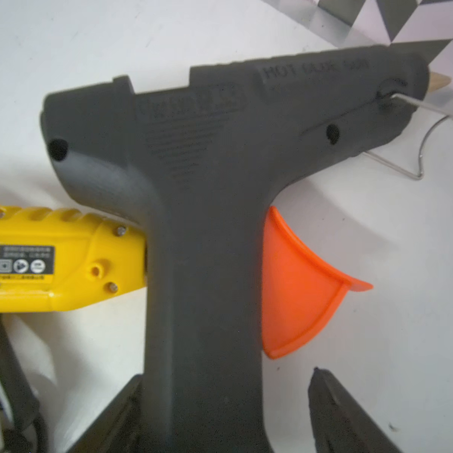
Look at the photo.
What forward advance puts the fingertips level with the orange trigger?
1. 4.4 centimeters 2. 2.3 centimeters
2
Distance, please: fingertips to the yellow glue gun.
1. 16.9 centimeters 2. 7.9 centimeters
2
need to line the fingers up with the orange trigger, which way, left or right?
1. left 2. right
2
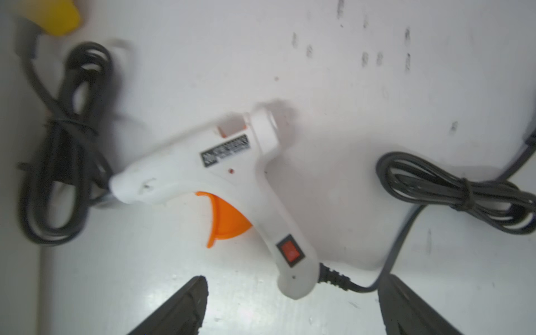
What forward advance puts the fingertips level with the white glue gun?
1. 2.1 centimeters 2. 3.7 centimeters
2
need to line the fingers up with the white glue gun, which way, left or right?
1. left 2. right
1
